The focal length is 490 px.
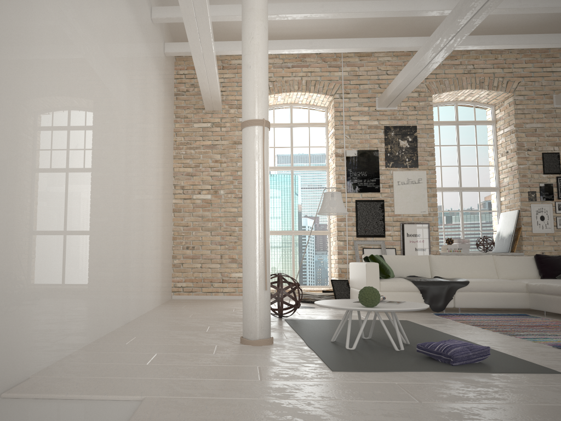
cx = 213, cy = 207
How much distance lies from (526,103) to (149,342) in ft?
27.4

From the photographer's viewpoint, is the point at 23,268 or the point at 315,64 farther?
the point at 315,64

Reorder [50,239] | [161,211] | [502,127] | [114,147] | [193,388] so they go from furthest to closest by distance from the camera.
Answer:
[502,127]
[161,211]
[114,147]
[50,239]
[193,388]

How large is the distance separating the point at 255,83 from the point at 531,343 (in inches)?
127

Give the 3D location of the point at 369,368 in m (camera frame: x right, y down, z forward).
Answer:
(1.01, 1.03, 3.15)

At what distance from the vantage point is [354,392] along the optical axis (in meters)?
2.60

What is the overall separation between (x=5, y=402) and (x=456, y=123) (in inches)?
374

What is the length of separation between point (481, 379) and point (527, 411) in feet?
2.08

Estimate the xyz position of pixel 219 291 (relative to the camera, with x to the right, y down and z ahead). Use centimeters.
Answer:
(12, 151, 882)

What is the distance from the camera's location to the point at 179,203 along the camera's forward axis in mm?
9040

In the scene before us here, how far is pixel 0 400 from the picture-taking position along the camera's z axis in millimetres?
2501

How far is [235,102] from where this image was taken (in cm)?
917

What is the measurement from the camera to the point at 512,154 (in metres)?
8.91

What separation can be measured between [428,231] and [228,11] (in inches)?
203

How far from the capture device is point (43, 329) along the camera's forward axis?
3.14 m

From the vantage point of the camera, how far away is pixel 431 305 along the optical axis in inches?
257

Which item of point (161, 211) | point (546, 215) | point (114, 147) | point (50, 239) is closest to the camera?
point (50, 239)

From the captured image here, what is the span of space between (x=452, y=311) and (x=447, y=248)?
2.17 meters

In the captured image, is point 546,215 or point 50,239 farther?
point 546,215

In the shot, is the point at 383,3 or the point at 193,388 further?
the point at 383,3

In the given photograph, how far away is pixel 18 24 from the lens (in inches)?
110

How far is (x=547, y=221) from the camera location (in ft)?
28.2

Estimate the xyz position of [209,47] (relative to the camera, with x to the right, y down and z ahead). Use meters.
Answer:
(-0.05, -2.12, 6.46)
